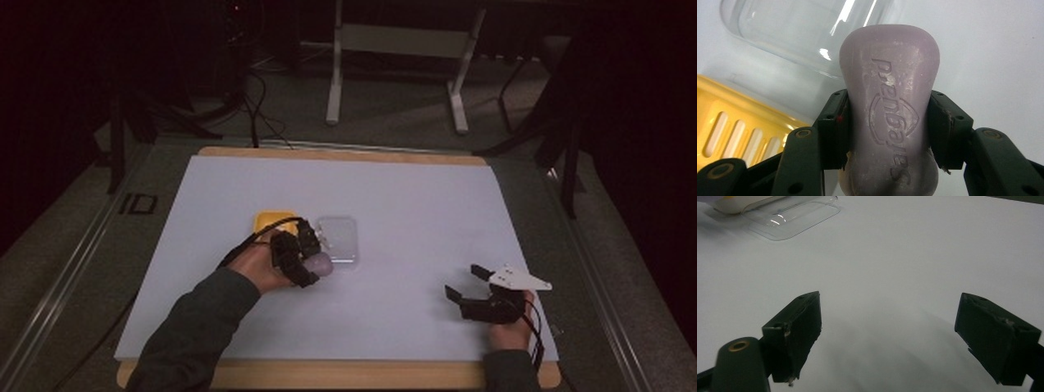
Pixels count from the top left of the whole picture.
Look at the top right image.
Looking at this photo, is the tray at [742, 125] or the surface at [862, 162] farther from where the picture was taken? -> It's the tray at [742, 125].
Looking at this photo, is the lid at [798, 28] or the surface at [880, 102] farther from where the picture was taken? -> It's the lid at [798, 28].
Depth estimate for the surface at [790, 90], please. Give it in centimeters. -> Roughly 16.0 cm.
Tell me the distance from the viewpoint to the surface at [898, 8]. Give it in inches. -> Estimated at 6.1 in.
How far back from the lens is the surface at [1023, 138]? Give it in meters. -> The camera is 0.147 m from the surface at [1023, 138].
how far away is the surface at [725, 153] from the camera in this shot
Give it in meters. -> 0.153 m, roughly.
